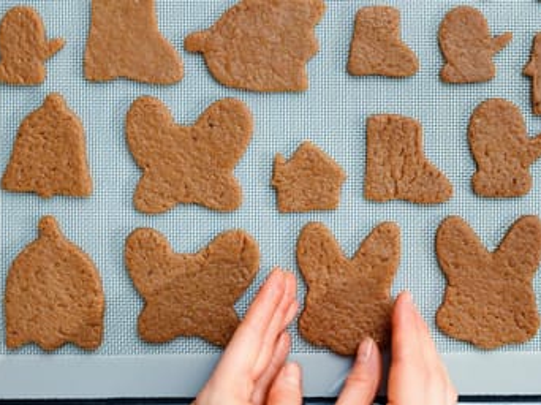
Prompt: Tell me the distance between the raw cookie dough shape @ 190,285 and the bunny-shaped cookie @ 347,287. Use a full sentence.
Response: The segment joining the raw cookie dough shape @ 190,285 and the bunny-shaped cookie @ 347,287 has a length of 0.091 metres.

Prompt: What is the depth value of pixel 189,203? Use a full sentence.
Response: Pixel 189,203 lies at roughly 0.657 metres from the camera.

Prompt: What's the range from the camera to the raw cookie dough shape @ 190,285? Use a full sentence.
Response: Along the camera's viewing axis, the raw cookie dough shape @ 190,285 is 0.653 metres out.

Prompt: From pixel 189,203, how far is pixel 443,333? Use a full sentence.
Response: Taking depth into account, pixel 189,203 and pixel 443,333 are 0.166 metres apart.

